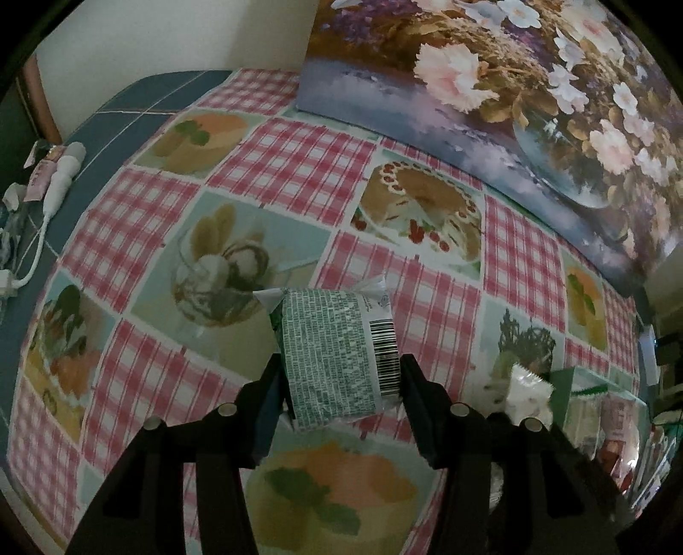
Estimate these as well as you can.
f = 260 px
Query: Planning a pinch grasp on the green printed snack packet: how wide is it in centimetres? Round it.
Result: 5
